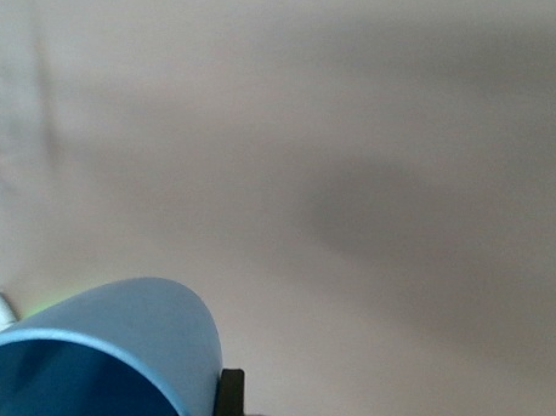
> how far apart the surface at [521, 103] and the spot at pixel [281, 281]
27.2 centimetres
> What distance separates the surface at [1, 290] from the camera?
102.7 centimetres
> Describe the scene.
A blue, hollow, cup-like object sits in the bottom left corner with a small black part beside it. The rest of the view is a plain greyish surface with soft shadows.
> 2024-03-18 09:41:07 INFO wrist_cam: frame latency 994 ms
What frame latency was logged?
994 ms
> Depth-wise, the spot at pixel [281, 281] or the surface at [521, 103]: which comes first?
the surface at [521, 103]
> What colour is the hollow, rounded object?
Blue
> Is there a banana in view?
No, there isn't.
